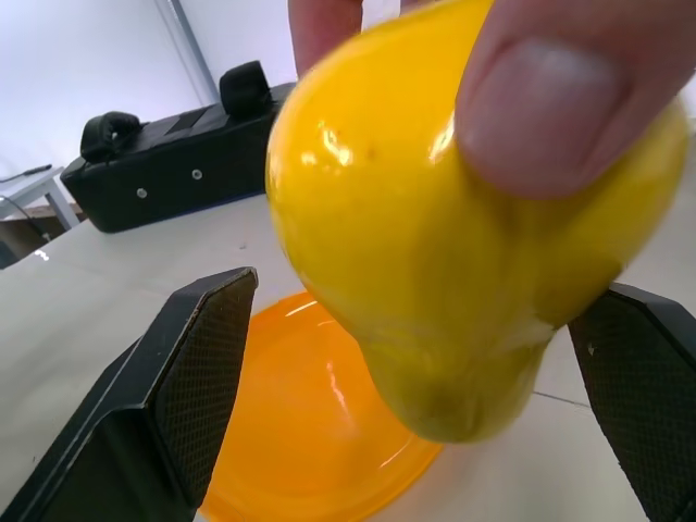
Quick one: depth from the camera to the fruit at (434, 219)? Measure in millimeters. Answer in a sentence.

In camera coordinates, the fruit at (434, 219) has a depth of 58 mm.

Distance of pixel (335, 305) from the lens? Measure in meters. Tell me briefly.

The distance from the camera to pixel (335, 305) is 0.073 m.

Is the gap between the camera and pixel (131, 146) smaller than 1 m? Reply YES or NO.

YES

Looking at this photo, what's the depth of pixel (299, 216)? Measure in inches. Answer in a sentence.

The estimated depth of pixel (299, 216) from the camera is 2.6 in.

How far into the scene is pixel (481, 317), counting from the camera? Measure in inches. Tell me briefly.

Pixel (481, 317) lies at roughly 2.6 in from the camera.

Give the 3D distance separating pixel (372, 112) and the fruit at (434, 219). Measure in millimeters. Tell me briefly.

Pixel (372, 112) and the fruit at (434, 219) are 17 mm apart.

